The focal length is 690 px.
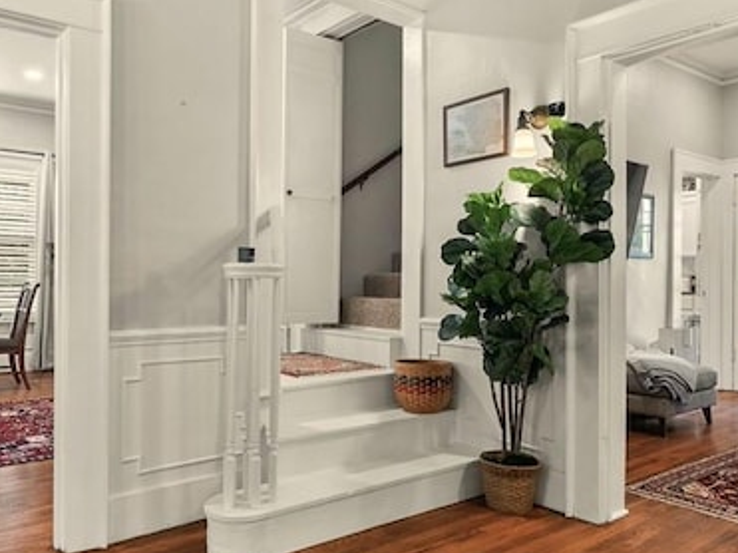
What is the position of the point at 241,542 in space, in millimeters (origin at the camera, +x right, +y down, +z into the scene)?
(-486, 1004, 2636)

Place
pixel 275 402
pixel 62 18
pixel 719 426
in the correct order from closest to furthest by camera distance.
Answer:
1. pixel 62 18
2. pixel 275 402
3. pixel 719 426

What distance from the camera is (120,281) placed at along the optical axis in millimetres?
2815

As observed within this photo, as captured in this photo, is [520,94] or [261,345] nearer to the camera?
[261,345]

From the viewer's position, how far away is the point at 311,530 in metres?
2.85

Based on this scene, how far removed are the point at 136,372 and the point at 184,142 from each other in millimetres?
1019

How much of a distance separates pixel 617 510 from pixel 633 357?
6.30 feet

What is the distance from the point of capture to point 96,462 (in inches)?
107

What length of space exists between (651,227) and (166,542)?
506 cm

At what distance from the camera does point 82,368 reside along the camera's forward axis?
2.69 meters

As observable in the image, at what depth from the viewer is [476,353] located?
369 cm

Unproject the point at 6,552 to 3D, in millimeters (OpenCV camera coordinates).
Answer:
(-1431, 1084, 2706)

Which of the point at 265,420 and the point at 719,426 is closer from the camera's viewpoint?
the point at 265,420

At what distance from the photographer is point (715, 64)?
6.42 meters

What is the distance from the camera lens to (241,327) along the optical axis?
9.68 feet

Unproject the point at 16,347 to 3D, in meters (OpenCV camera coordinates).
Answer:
(-3.26, 0.65, 6.25)

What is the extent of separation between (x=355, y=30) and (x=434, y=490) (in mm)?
3651

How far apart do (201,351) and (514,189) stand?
172cm

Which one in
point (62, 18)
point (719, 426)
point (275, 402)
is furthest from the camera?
point (719, 426)

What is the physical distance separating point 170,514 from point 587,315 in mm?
2051

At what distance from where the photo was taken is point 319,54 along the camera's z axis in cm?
515

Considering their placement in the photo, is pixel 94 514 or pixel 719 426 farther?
pixel 719 426

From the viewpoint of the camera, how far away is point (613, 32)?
121 inches
